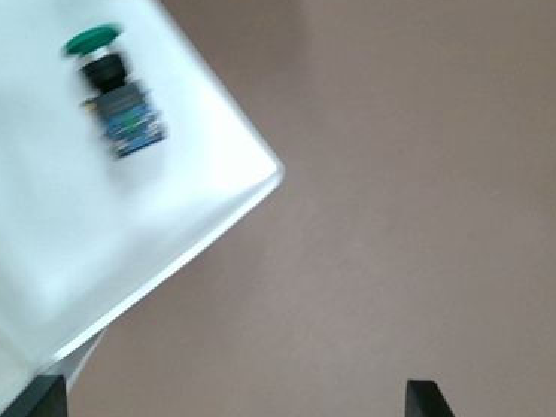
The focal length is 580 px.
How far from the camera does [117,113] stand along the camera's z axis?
356 mm

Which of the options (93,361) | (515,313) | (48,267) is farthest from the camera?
(515,313)

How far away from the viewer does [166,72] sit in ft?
1.279

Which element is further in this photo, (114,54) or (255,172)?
(255,172)

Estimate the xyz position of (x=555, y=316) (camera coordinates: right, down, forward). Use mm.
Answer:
(239, 93, 498)

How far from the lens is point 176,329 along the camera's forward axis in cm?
46.5

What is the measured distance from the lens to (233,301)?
0.468 meters

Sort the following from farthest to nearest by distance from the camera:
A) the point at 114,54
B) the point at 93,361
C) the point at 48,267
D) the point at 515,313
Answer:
the point at 515,313, the point at 93,361, the point at 48,267, the point at 114,54

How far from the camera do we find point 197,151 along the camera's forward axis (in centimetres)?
39.5

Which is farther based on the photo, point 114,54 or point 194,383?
point 194,383

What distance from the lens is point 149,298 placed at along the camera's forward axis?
1.513ft

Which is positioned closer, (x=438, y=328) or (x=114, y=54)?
(x=114, y=54)

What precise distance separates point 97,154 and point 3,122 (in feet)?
0.210

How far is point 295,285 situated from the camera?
473 millimetres

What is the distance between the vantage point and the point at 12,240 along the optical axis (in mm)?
384

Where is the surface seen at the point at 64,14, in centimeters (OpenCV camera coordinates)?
(-14.3, -13.0, 37.9)

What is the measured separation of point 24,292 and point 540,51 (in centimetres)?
44.8

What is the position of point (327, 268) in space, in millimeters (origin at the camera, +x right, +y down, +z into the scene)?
(40, 49, 475)

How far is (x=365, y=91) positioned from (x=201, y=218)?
0.177m

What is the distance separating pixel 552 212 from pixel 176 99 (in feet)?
1.084

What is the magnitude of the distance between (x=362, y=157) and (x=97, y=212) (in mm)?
213

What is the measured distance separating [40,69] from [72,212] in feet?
0.321

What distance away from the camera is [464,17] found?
1.561ft
